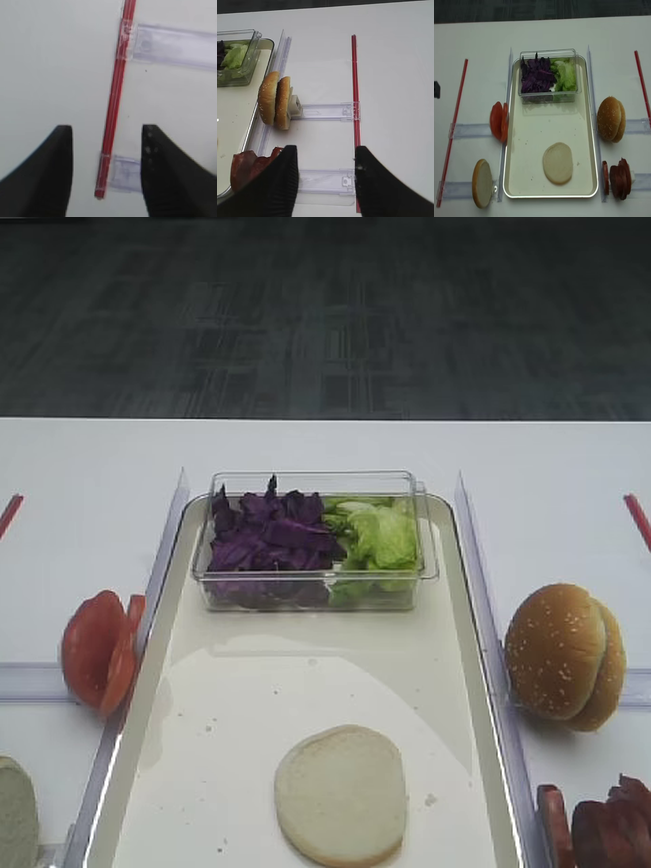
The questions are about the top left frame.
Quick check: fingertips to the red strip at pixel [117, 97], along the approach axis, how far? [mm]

Around 174 millimeters.

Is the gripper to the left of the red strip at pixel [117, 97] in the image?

Yes.

